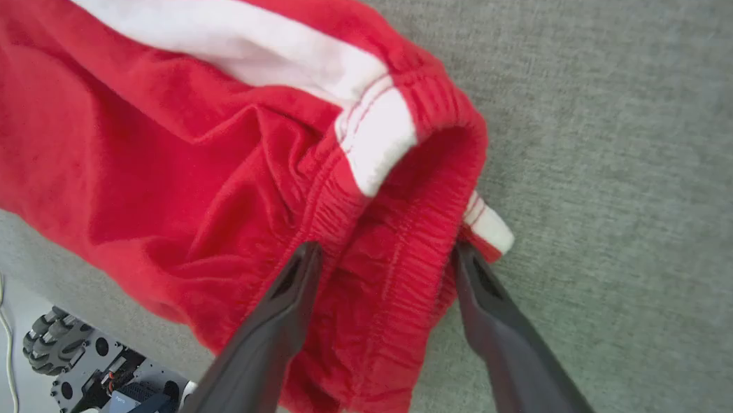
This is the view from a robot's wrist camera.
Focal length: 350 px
* **point 352,88 distance to camera:** 10 centimeters
* **nearer of the garment @ 152,152 and the gathered waist @ 396,278:** the gathered waist
* **which farther point 475,327 or point 252,213:** point 252,213
